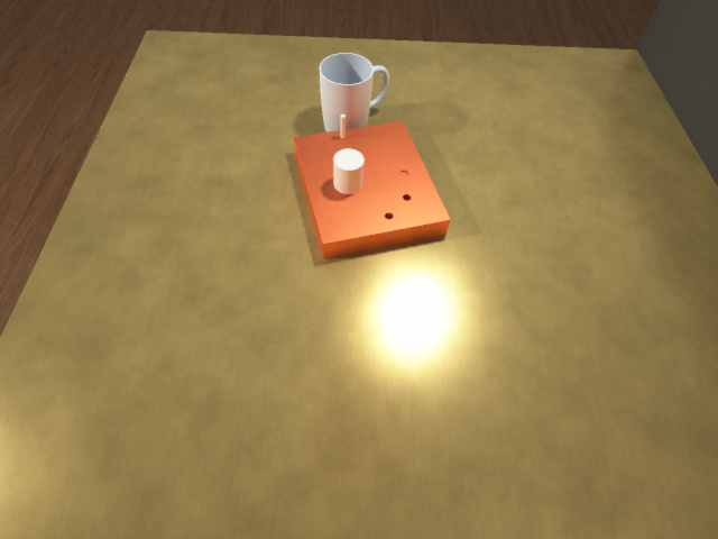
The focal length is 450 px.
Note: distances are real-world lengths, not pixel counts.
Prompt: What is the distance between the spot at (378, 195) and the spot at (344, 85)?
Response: Roughly 0.17 metres.

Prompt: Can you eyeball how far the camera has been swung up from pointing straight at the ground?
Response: Roughly 33 deg.

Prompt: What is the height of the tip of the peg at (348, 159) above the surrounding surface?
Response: Roughly 0.05 metres.

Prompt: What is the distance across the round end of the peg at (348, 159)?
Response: Roughly 0.04 metres.

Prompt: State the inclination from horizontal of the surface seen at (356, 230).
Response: Roughly 1 deg.

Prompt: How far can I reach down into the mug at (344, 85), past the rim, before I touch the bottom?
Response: Roughly 0.10 metres.

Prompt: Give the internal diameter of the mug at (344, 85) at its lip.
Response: Roughly 0.08 metres.

